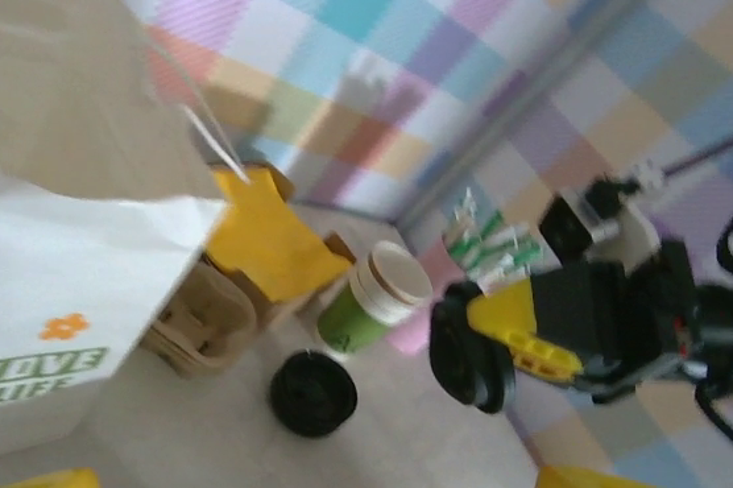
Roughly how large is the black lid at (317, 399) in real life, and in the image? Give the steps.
Real span ≈ 8.3 cm
Edge pixels: (283, 365), (341, 423)
Span in pixels = sqrt((341 - 283)^2 + (423 - 365)^2) = 82 px
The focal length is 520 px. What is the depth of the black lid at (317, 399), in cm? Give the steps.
Depth = focal length * real span / span in pixels = 520 * 8.3 / 82 = 52.6 cm
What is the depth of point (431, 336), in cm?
32.5
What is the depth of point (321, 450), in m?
0.555
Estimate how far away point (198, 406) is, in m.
0.497
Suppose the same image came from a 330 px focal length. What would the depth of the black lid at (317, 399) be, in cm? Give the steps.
Depth = focal length * real span / span in pixels = 330 * 8.3 / 82 = 33.4 cm
